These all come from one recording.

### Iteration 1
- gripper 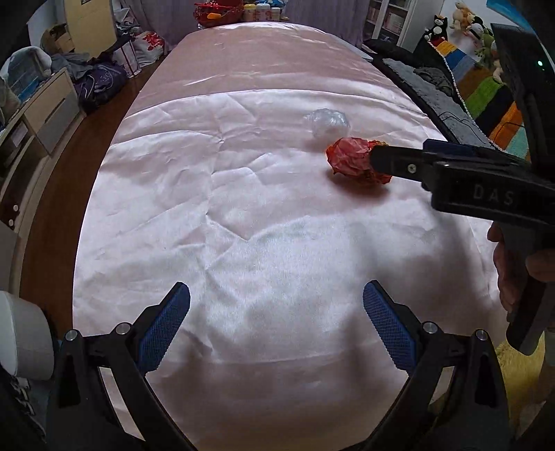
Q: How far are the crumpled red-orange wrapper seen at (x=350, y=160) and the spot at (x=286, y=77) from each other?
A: 233 mm
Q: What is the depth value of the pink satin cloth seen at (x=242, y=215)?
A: 173 mm

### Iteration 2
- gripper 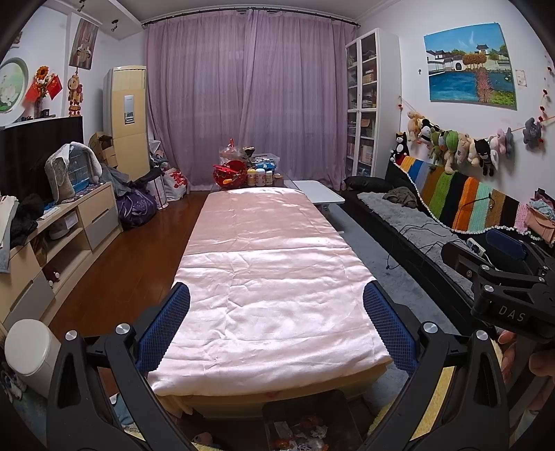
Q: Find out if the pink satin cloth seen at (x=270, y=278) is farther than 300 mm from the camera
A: yes
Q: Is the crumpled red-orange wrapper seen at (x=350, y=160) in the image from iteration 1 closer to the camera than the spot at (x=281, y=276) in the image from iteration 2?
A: yes
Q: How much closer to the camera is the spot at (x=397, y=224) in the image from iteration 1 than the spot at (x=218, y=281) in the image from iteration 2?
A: 336 mm
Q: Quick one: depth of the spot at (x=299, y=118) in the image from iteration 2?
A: 2380 mm
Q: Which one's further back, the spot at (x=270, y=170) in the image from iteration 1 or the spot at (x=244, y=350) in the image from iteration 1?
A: the spot at (x=270, y=170) in the image from iteration 1
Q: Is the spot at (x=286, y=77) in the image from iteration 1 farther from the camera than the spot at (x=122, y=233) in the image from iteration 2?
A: no
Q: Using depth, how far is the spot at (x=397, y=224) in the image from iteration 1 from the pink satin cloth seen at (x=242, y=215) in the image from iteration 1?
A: 143 mm
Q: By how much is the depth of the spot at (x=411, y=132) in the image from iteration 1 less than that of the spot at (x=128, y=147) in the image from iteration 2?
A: 1468 mm
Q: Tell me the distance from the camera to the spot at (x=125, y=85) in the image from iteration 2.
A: 1449 mm
